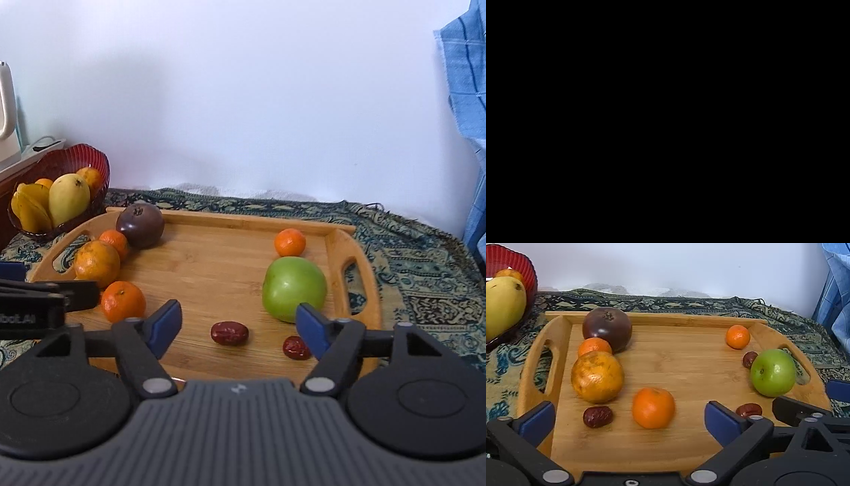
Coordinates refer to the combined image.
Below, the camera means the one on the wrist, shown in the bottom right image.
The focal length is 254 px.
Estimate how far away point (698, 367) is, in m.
0.319
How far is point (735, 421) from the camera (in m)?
0.104
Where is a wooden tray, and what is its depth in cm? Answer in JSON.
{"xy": [700, 443], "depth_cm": 22.7}
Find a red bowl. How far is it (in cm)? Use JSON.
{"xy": [511, 261], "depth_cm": 39.9}
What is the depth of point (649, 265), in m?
0.564
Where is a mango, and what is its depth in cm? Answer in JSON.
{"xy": [500, 308], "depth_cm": 30.8}
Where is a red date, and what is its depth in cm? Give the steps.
Position in the image: (597, 416)
Edge pixels: (582, 418), (614, 415)
Size in the image = √((614 − 582)² + (418 − 415)²) = 32 px
True size ≈ 3.0 cm
Distance from the camera = focal length × true size ÷ size in the image = 254 × 3.0 ÷ 32 = 23.8 cm
